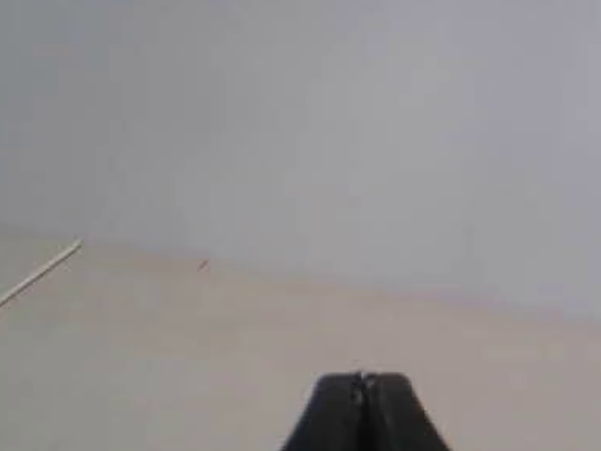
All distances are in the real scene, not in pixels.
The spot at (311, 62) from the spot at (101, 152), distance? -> They're about 0.195 m apart.
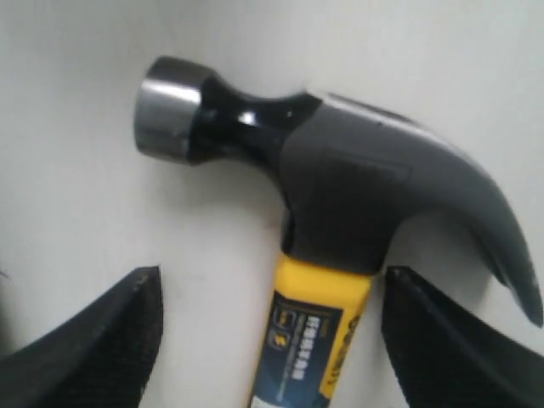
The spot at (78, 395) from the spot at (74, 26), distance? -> They're about 0.085 m apart.
